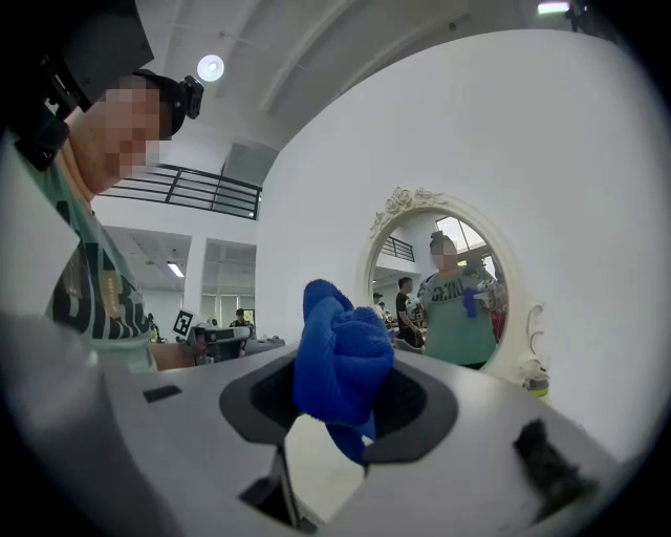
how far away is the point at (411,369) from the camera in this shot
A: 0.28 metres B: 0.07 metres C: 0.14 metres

B

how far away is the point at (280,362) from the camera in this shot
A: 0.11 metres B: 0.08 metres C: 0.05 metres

B

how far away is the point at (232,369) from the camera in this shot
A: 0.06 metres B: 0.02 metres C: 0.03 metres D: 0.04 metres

A

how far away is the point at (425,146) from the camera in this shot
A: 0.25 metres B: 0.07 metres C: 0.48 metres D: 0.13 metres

C

